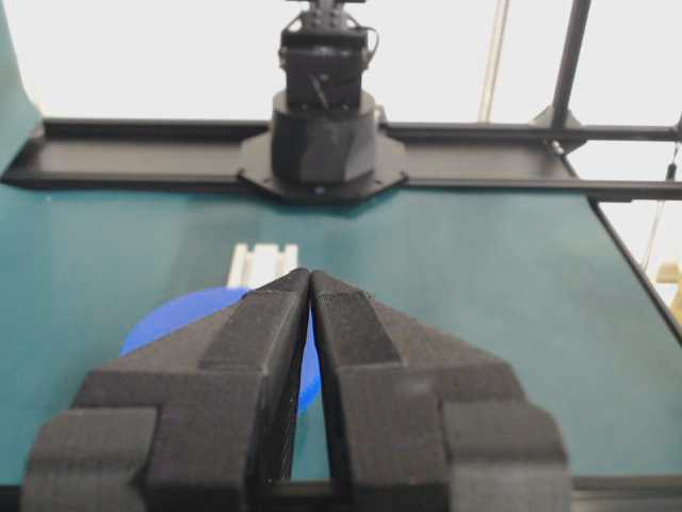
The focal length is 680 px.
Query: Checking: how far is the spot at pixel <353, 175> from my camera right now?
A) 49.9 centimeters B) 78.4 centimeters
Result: B)
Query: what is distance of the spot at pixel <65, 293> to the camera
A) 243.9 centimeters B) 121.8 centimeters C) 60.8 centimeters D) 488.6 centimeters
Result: C)
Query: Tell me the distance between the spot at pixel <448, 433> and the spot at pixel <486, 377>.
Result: 1.2 centimeters
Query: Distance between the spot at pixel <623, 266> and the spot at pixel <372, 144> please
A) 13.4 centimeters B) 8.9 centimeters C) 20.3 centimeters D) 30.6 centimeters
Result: D)
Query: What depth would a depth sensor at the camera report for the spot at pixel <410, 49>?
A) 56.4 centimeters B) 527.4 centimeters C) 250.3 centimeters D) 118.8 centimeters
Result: D)
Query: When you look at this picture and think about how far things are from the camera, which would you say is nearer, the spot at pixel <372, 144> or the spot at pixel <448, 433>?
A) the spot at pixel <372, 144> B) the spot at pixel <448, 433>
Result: B)
